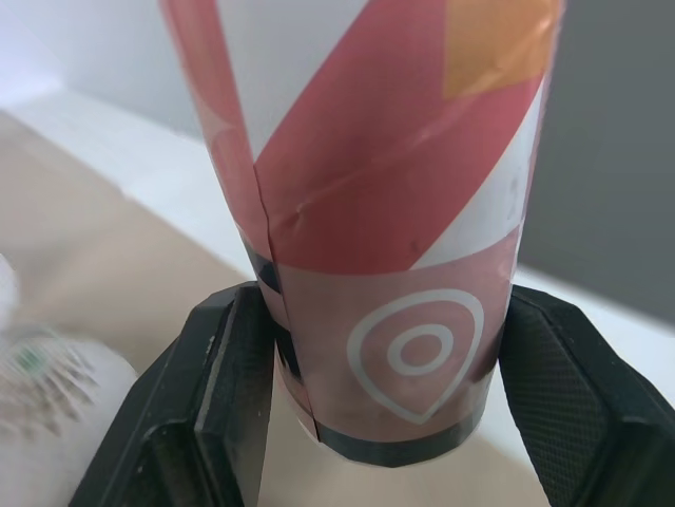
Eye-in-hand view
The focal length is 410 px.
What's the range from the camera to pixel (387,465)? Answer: Approximately 8.9 cm
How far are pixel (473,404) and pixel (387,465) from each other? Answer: Approximately 2.3 cm
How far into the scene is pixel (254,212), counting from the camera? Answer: Approximately 6.3 cm
